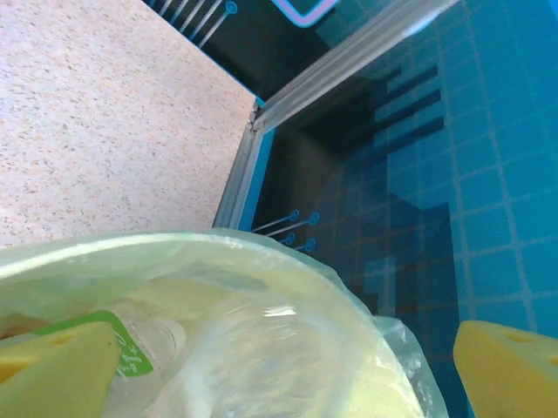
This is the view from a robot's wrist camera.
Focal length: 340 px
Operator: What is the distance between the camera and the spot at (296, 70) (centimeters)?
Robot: 58.4
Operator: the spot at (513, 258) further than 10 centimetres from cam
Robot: Yes.
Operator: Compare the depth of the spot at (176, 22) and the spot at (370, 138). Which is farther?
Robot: spot at (176, 22)
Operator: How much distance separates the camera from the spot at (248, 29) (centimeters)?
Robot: 53.7
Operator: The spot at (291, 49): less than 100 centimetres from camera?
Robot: Yes.
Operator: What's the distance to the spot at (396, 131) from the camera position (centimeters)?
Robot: 39.1
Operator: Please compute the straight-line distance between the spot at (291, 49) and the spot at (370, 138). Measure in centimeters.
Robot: 23.7
